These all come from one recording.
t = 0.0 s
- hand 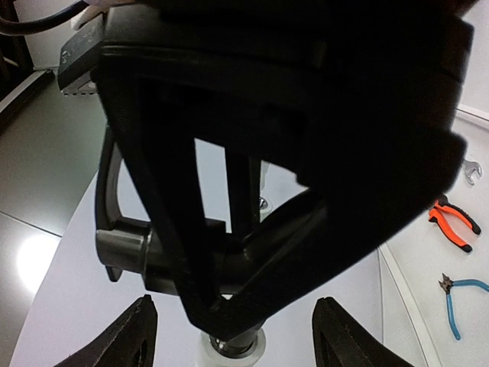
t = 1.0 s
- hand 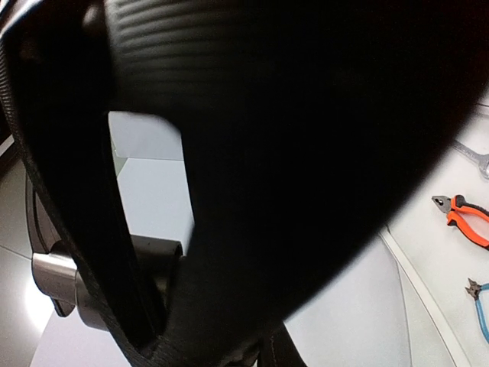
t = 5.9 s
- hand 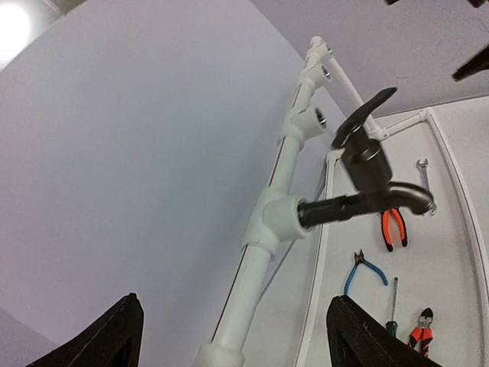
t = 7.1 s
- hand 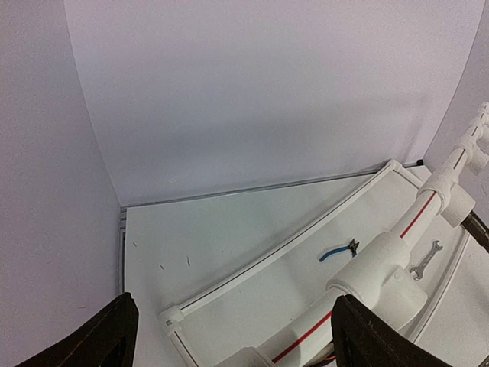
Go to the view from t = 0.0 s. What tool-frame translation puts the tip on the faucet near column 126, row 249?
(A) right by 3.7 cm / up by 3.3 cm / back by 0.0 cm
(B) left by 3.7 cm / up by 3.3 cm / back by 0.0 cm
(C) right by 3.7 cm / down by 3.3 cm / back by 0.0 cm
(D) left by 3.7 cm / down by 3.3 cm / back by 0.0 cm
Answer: (B) left by 3.7 cm / up by 3.3 cm / back by 0.0 cm
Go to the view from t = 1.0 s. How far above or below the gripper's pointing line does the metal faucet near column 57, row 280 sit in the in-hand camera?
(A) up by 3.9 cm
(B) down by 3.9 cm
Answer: (A) up by 3.9 cm
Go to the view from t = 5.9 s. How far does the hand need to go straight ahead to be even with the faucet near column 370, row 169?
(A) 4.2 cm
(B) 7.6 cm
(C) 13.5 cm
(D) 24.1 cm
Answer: (B) 7.6 cm
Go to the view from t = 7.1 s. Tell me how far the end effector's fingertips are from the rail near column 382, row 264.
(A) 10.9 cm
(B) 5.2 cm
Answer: (A) 10.9 cm
